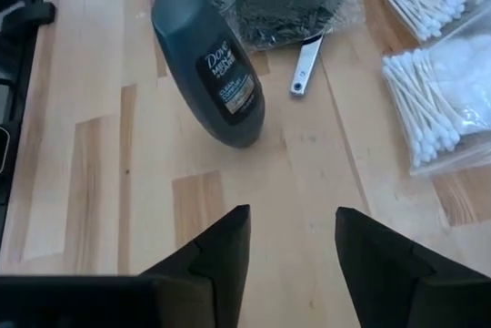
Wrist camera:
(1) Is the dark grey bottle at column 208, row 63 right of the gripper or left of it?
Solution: left
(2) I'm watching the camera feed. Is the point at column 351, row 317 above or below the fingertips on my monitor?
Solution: below
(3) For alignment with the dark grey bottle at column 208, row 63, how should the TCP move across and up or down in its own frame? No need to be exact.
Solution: 2 in to the left, then 2 in up
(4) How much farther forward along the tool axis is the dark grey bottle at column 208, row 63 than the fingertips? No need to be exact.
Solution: around 2 in
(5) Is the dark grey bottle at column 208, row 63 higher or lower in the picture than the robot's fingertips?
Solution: higher
